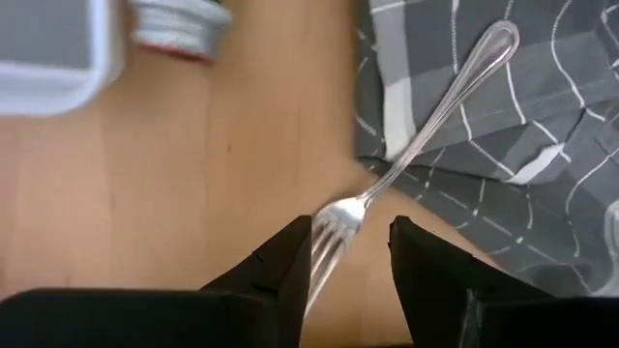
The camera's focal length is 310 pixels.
In this picture, how far from the camera is the point at (343, 119)?
A. 8.4 cm
B. 33.9 cm
C. 16.9 cm
C.
Distance of the point at (162, 214) from the lens?
A. 16.0 cm
B. 30.6 cm
A.
Based on this photo, what's the distance between the point at (229, 284) and the point at (303, 200)?
A. 11.4 cm
B. 3.0 cm
C. 22.1 cm
D. 5.9 cm
A.
Which sits further from the lens, the point at (530, 217) or the point at (229, 284)?
A. the point at (530, 217)
B. the point at (229, 284)
A.
distance camera the point at (490, 107)
A. 17.1 cm
B. 70.0 cm
C. 34.6 cm
D. 141.8 cm
A.
What distance separates the point at (303, 200) from the camera?
A. 11.8 cm
B. 8.1 cm
C. 17.4 cm
D. 25.4 cm
C.
How much distance separates the camera from the point at (404, 124)?
A. 10.3 cm
B. 16.1 cm
B.
